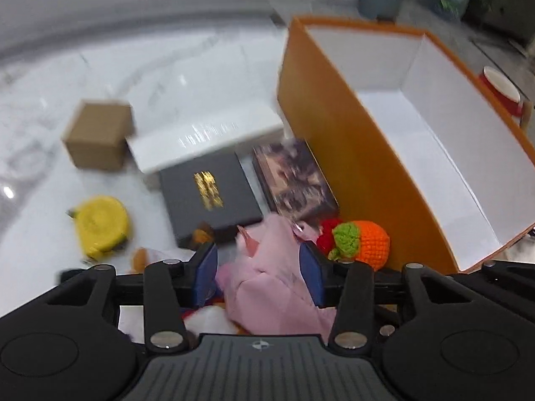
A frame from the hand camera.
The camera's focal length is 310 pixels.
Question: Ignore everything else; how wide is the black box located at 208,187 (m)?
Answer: 0.06 m.

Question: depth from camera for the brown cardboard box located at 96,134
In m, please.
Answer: 0.24 m.

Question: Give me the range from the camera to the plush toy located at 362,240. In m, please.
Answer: 0.18 m.

